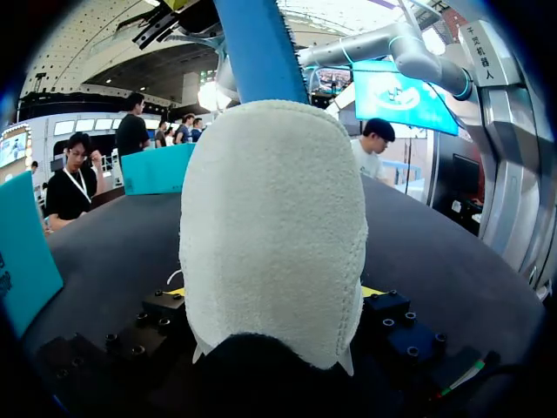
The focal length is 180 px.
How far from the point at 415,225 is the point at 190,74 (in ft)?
24.328

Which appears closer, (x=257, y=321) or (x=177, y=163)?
(x=257, y=321)

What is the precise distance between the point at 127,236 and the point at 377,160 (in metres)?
1.579

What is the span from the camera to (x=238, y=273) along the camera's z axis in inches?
1.91

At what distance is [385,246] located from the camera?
8.14 inches

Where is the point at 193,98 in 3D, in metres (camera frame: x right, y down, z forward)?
(-2.953, -4.044, 5.121)

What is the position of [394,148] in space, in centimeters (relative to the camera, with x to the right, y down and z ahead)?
(247.2, -135.9, 313.3)

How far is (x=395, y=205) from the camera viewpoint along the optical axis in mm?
379

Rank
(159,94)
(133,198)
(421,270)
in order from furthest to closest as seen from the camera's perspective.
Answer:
1. (159,94)
2. (133,198)
3. (421,270)

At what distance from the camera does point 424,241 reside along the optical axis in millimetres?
209

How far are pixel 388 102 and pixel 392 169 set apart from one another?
52.15 inches

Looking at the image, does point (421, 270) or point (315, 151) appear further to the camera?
point (421, 270)

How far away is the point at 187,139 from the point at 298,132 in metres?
3.334

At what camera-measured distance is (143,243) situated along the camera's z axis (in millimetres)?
208

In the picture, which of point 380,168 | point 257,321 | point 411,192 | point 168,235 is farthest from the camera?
point 411,192

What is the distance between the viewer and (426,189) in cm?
144.9

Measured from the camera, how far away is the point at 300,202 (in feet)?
0.163

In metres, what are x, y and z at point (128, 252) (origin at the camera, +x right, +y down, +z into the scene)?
(-0.199, 0.052, 0.184)

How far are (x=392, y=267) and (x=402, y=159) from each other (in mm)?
3816

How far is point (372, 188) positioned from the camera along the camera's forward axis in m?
0.532

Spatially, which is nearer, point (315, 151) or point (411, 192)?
point (315, 151)

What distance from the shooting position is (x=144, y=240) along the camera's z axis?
0.216m

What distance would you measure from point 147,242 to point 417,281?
0.334 meters
